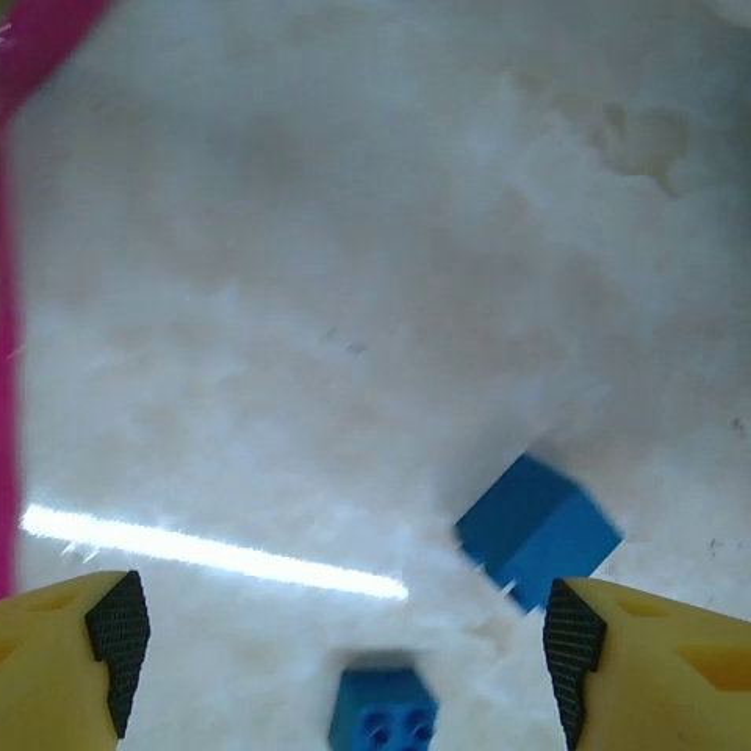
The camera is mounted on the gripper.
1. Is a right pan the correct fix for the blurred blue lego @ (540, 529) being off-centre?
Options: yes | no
yes
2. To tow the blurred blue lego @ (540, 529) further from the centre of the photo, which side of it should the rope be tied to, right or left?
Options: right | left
right
